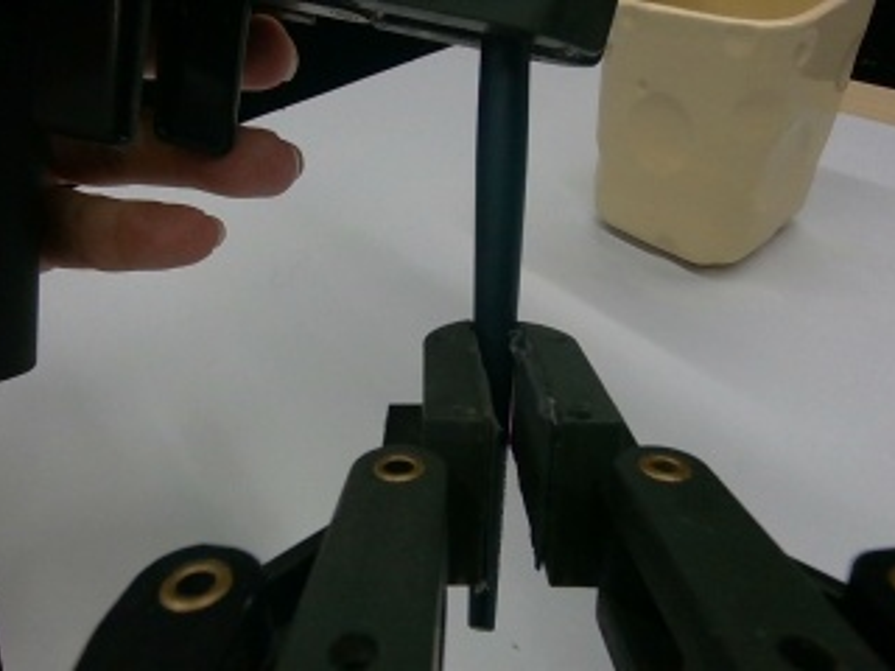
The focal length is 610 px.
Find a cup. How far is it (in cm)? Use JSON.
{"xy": [722, 68], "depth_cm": 21.5}
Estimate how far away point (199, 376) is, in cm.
26.5
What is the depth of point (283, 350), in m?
0.27
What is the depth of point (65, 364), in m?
0.28
